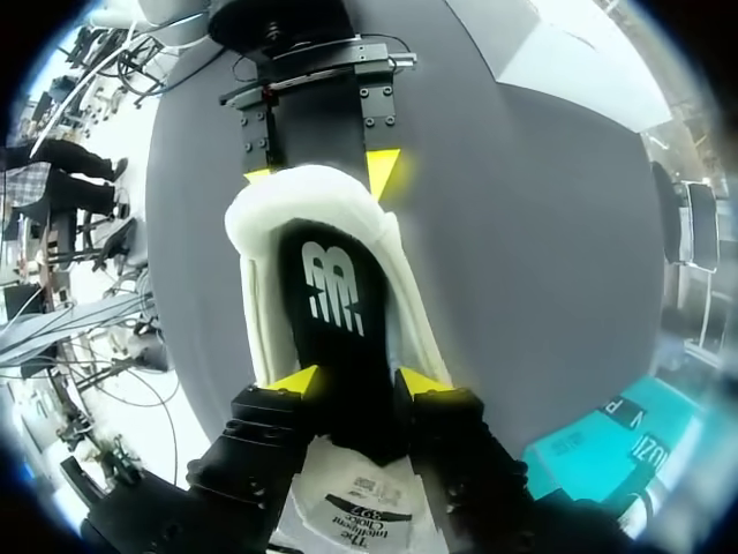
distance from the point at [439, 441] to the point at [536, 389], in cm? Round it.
19 centimetres
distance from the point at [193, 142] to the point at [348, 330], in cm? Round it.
24 centimetres
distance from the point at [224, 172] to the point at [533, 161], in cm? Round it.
27 centimetres
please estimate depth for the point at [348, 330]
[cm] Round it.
13 centimetres
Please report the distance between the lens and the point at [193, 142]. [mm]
175 millimetres
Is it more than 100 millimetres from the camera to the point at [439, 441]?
No
